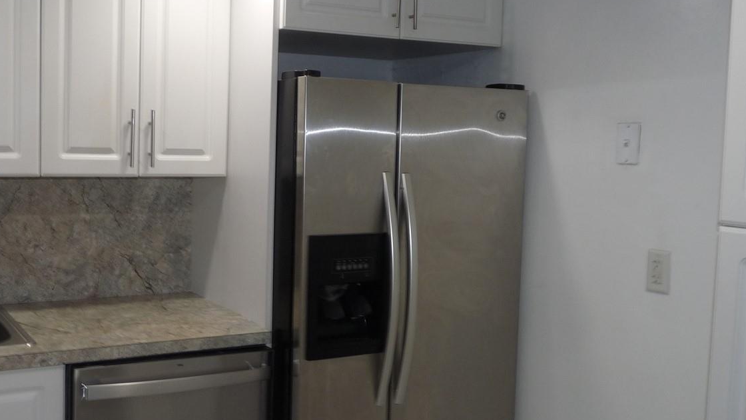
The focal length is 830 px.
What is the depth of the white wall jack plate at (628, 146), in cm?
237.5
